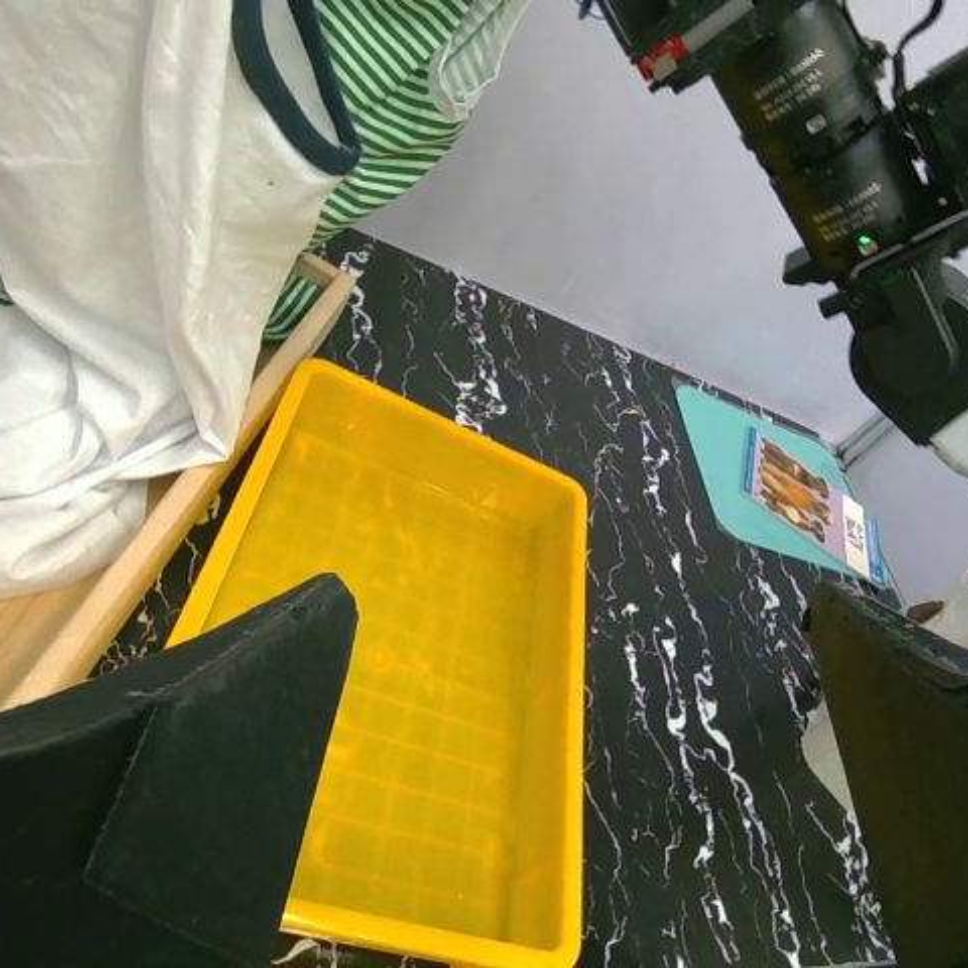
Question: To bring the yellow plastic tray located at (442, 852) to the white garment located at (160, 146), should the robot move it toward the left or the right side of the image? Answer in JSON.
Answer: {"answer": "left"}

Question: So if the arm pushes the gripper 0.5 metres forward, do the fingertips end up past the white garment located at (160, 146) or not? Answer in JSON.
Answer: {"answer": true}

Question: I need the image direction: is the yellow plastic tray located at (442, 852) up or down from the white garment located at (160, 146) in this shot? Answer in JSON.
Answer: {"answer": "down"}

